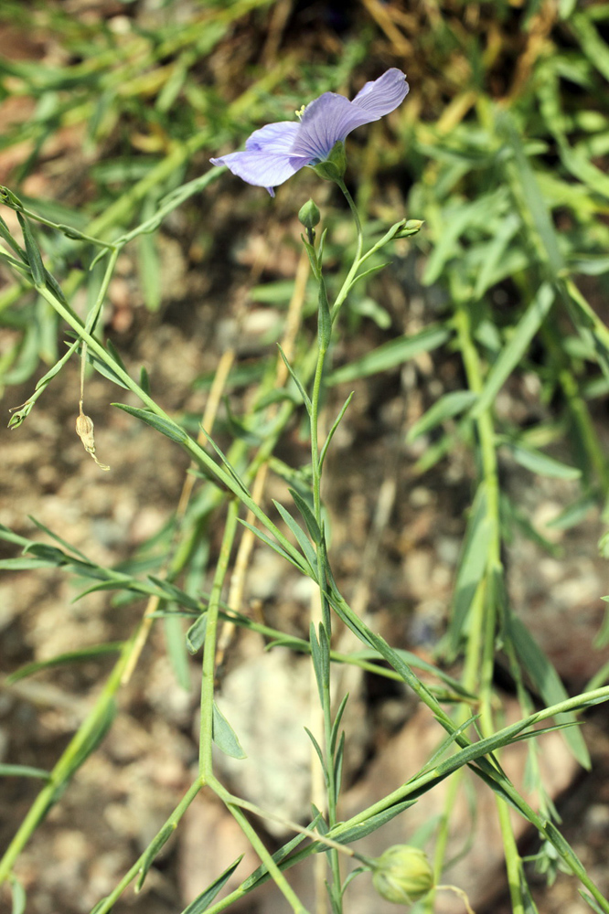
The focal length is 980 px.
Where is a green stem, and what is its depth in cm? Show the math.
Location: (186, 440)
Opposite edges: (40, 286), (304, 571)
Size in pixels = √((304 - 40)² + (571 - 286)²) = 388 px
True size ≈ 4.9 cm
Depth = focal length · true size / size in pixels = 980 · 4.9 / 388 = 12.4 cm
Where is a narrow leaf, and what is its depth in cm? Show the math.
Location: (546, 683)
Opposite edges: (511, 615), (588, 767)
Size in pixels = √((588 - 511)² + (767 - 615)²) = 170 px
True size ≈ 2.9 cm
Depth = focal length · true size / size in pixels = 980 · 2.9 / 170 = 16.7 cm
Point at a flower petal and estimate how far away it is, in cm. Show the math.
Location: (261, 166)
Opposite edges: (210, 161), (306, 164)
Size in pixels = √((306 - 210)² + (164 - 161)²) = 96 px
True size ≈ 1.2 cm
Depth = focal length · true size / size in pixels = 980 · 1.2 / 96 = 12.2 cm
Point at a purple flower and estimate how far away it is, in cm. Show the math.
Location: (313, 132)
Opposite edges: (234, 173), (404, 81)
Size in pixels = √((404 - 234)² + (173 - 81)²) = 193 px
True size ≈ 2.4 cm
Depth = focal length · true size / size in pixels = 980 · 2.4 / 193 = 12.2 cm
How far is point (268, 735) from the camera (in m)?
0.238
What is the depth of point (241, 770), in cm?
23.8
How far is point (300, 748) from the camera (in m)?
0.236
